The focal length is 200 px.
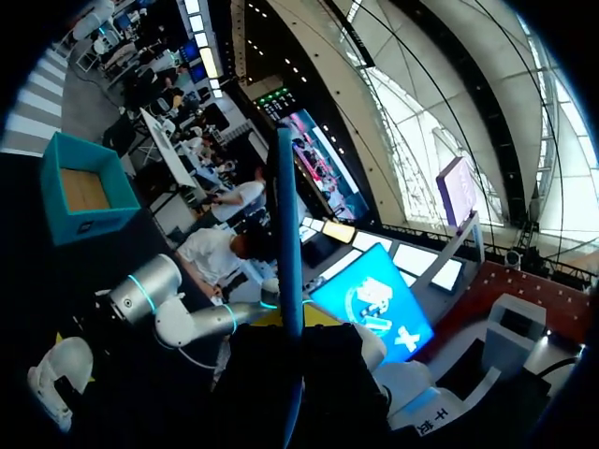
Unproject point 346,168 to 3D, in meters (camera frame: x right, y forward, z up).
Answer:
(1.579, 6.028, 1.945)

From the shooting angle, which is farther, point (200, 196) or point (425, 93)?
point (425, 93)

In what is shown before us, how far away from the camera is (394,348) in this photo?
4.095 feet

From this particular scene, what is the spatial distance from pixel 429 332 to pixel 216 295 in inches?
70.12

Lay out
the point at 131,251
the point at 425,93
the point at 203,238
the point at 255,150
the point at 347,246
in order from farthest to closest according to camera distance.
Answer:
the point at 255,150 → the point at 347,246 → the point at 425,93 → the point at 203,238 → the point at 131,251

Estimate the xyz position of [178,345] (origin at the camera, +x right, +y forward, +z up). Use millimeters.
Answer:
(-260, 319, -254)

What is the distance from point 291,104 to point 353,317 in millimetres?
6732

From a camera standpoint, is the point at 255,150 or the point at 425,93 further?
the point at 255,150

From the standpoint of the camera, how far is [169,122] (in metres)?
2.259

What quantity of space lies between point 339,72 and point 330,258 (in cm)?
550.7

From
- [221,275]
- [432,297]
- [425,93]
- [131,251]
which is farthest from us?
[425,93]

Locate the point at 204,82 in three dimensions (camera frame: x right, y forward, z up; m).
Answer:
(-3.289, 4.984, 5.182)

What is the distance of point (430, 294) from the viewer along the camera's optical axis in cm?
232.7

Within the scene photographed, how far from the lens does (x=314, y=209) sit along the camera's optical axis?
6.461 metres

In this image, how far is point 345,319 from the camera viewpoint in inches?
51.30

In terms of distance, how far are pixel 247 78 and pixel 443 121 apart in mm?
6494

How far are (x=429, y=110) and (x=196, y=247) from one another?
5.403 metres

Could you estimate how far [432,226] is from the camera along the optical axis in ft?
14.193

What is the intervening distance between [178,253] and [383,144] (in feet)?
19.726

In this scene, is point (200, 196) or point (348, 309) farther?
point (200, 196)

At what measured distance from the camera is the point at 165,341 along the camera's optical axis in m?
0.308

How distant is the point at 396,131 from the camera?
180.37 inches

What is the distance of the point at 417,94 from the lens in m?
3.375
